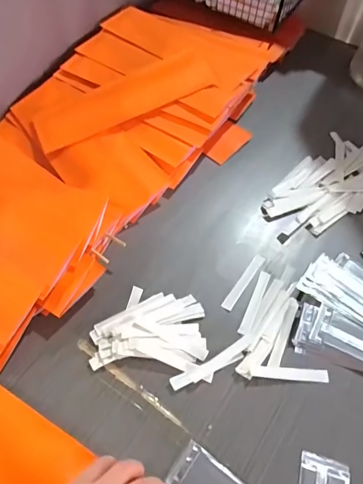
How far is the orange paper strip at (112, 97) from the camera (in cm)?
59.3
